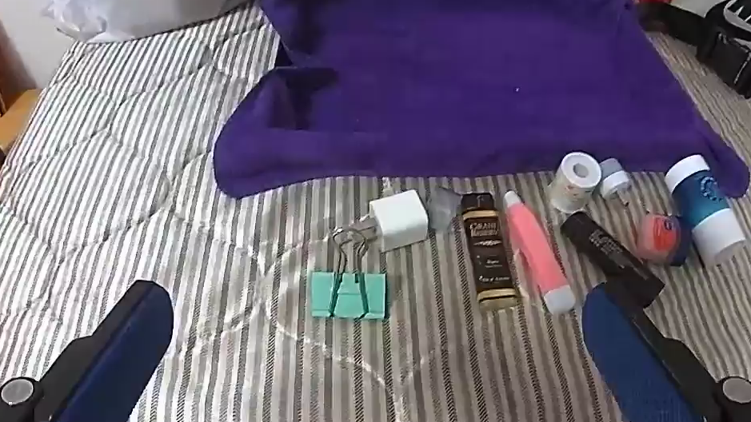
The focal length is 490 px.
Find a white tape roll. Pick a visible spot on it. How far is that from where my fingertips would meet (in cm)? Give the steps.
Where the fingertips would meet: at (378, 271), depth ~ 13.1 cm
White tape roll: at (576, 180), depth ~ 29.6 cm
Forward = object depth - fingertip depth = 29.6 - 13.1 = 16.5 cm
Right of the fingertips ~ 12.6 cm
Down from the fingertips ~ -1.2 cm
Total distance = sqrt(forward**2 + right**2 + down**2) = sqrt(16.5**2 + 12.6**2 + (-1.2)**2) = 20.8 cm
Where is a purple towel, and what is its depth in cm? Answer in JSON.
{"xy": [393, 75], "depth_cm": 39.8}
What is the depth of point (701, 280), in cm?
27.4
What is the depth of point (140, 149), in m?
0.348
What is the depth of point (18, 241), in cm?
28.3
